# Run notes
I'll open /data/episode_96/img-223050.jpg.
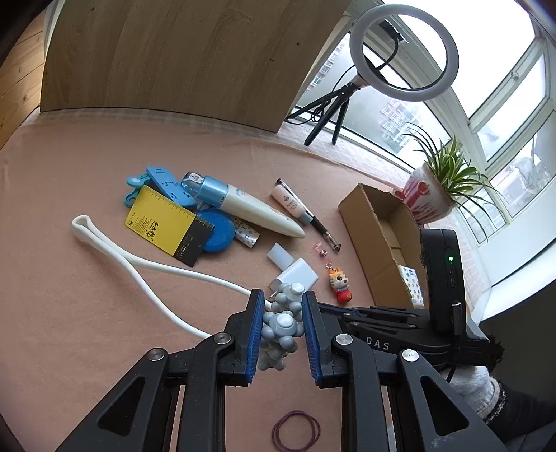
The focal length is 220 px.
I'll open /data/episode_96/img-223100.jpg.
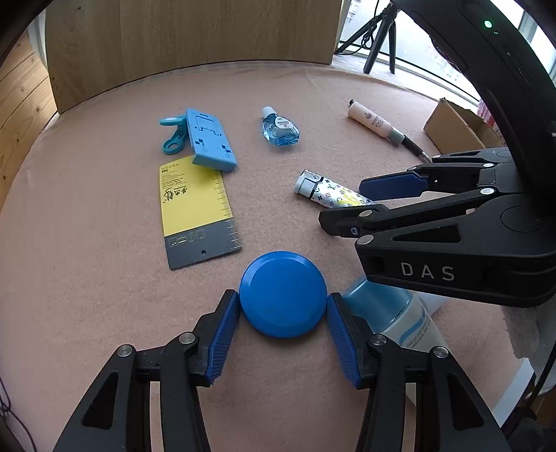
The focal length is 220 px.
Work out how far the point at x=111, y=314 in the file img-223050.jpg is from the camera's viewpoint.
143 millimeters
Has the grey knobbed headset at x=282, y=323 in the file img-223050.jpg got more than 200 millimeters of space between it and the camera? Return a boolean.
false
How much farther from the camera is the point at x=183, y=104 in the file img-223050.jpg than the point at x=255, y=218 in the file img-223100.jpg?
195 millimeters
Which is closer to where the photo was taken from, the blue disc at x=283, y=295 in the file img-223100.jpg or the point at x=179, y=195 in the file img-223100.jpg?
the blue disc at x=283, y=295 in the file img-223100.jpg
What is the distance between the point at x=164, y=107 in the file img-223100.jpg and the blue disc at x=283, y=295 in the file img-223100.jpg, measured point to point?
249 millimeters
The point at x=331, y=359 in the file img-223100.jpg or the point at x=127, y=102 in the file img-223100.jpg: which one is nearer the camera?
the point at x=331, y=359 in the file img-223100.jpg
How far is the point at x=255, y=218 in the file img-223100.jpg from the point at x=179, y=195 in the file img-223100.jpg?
60 millimeters
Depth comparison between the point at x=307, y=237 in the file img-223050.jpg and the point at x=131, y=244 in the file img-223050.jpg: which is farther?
the point at x=307, y=237 in the file img-223050.jpg
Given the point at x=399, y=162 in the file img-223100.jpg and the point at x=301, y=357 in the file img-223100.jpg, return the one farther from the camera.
the point at x=399, y=162 in the file img-223100.jpg
